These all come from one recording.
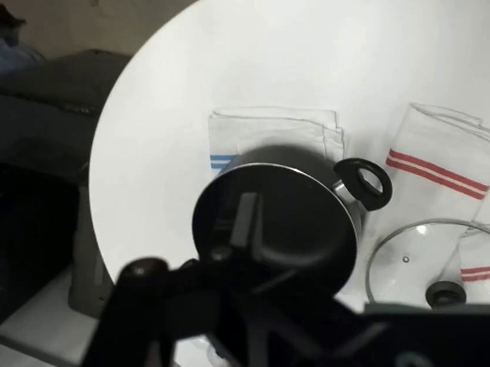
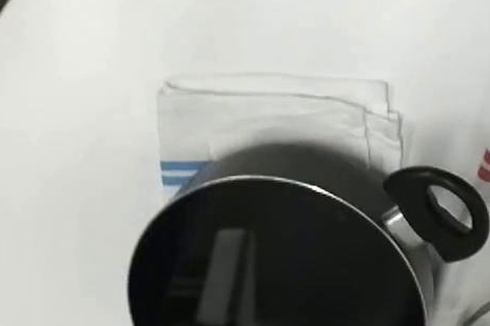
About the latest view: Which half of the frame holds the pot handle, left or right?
right
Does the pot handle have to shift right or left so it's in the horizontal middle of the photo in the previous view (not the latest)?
left
